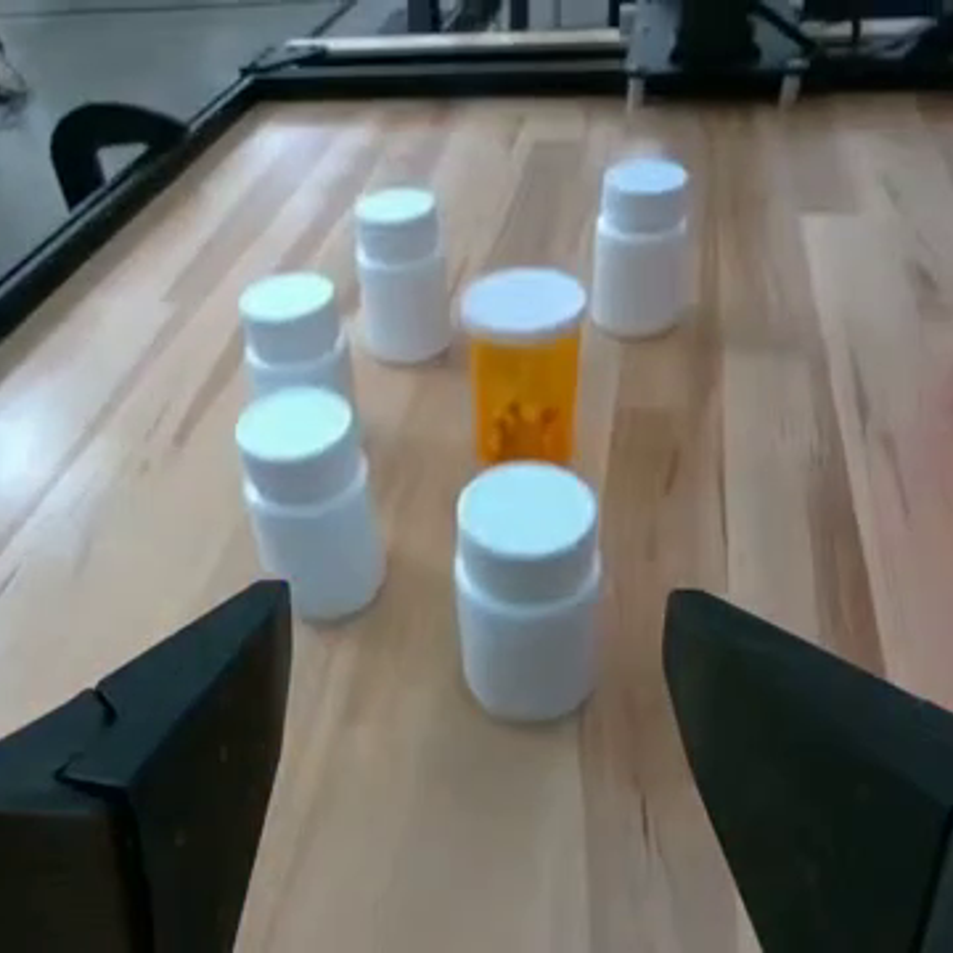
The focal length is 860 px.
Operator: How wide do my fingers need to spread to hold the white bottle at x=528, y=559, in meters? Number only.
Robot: 0.037
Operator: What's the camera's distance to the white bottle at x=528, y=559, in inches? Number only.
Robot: 8.2
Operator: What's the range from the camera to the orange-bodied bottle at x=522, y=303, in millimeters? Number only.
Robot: 303
